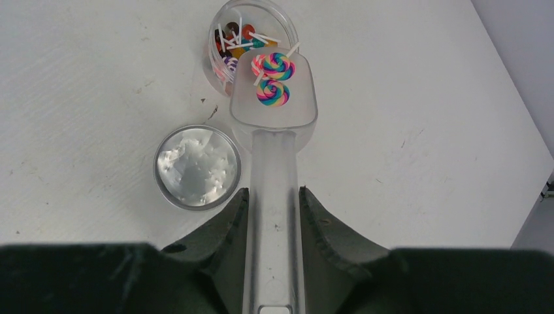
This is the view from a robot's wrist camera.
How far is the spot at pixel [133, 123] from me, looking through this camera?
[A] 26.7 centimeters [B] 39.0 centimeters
A
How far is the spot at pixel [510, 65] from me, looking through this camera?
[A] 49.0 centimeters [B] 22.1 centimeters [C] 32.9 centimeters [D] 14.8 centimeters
A
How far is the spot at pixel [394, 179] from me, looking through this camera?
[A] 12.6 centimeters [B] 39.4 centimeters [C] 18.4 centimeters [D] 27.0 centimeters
B
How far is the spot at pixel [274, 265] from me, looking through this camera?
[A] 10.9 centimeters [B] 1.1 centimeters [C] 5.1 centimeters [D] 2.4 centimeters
A
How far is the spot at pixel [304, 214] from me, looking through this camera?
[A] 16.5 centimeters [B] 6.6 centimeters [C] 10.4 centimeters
C
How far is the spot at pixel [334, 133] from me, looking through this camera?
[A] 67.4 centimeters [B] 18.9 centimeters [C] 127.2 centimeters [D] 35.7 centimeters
D
